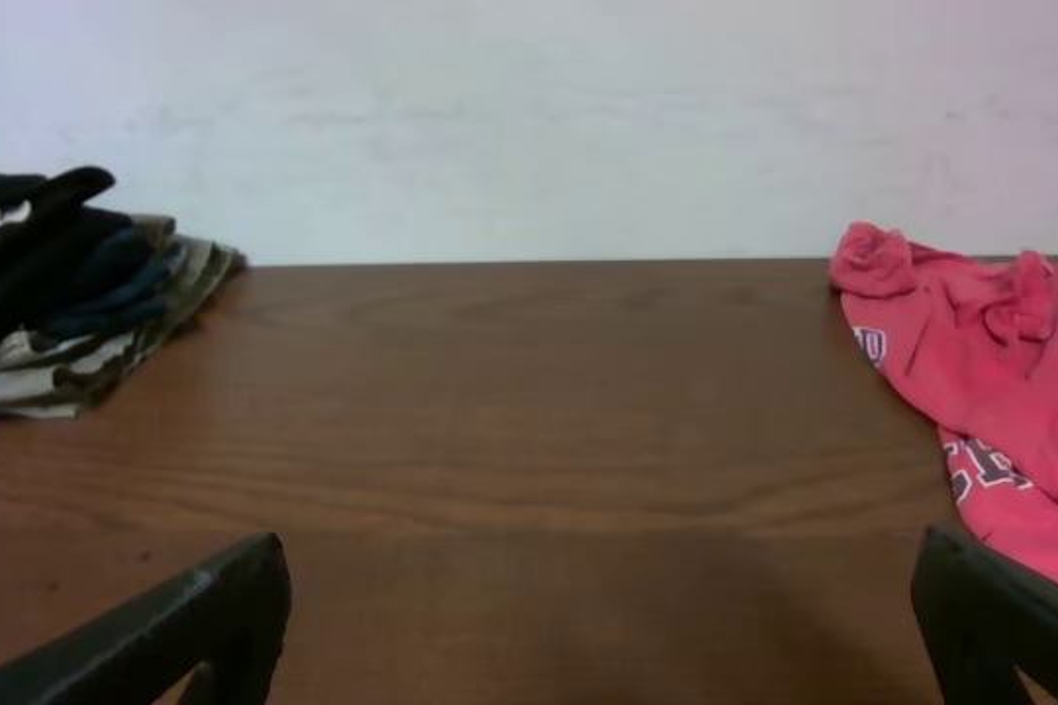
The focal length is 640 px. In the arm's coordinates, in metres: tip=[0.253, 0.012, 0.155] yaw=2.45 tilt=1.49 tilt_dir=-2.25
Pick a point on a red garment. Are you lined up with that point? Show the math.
Red garment: at (1057, 359)
Where the gripper would land if lowered vertically: below the picture
Error right in the picture ≈ 0.290 m
Error up in the picture ≈ 0.294 m
Picture right, in the arm's axes = (cos(yaw), sin(yaw)) = (cos(2.45), sin(2.45)) = (-0.770, 0.638)
Picture up, in the arm's axes = (-sin(yaw), cos(yaw)) = (-0.638, -0.770)
Move = error right * picture right + error up * picture up = 0.290 * (-0.770, 0.638) + 0.294 * (-0.638, -0.770) = (-0.411, -0.041) m
Target = tip + move = (0.253, 0.012) + (-0.411, -0.041) = (-0.158, -0.029) m
Length of the move = sqrt((-0.411)^2 + (-0.041)^2) = 0.413 m
Lined up (within 0.02 m)? 0.413 >= 0.02, so no
